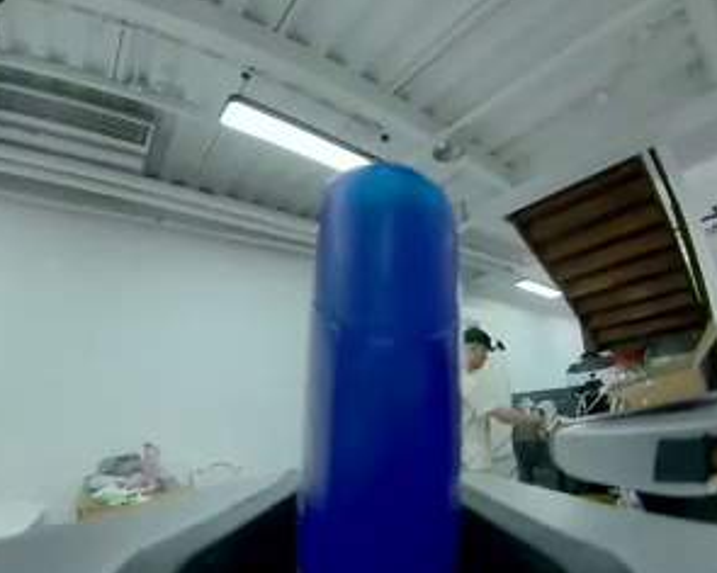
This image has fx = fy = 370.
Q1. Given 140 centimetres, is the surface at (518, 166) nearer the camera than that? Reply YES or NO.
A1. NO.

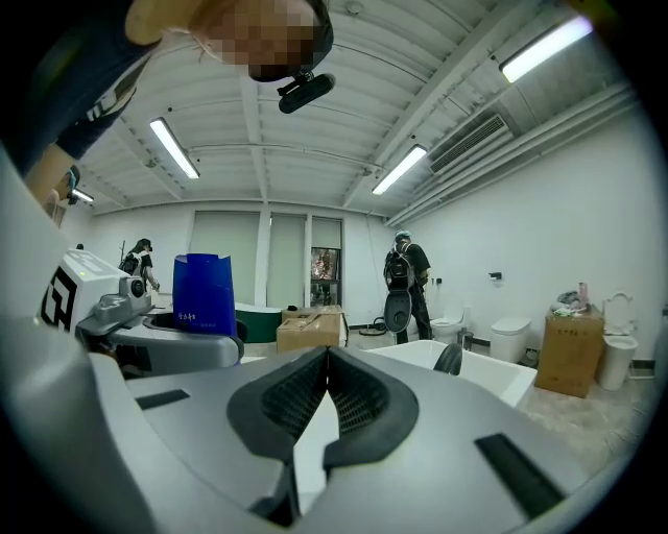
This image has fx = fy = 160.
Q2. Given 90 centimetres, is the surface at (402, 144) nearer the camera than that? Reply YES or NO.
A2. NO.

